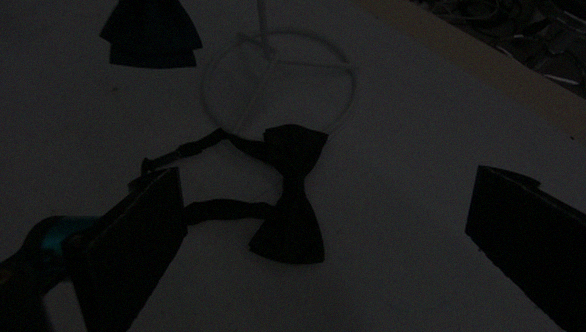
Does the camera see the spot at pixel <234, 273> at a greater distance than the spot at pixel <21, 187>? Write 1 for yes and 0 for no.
0

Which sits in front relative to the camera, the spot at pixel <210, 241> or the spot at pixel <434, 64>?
the spot at pixel <210, 241>

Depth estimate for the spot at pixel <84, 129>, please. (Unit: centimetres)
about 24.5 centimetres

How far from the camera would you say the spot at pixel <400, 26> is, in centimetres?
about 31.3 centimetres

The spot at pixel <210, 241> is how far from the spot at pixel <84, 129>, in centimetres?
about 14.8 centimetres

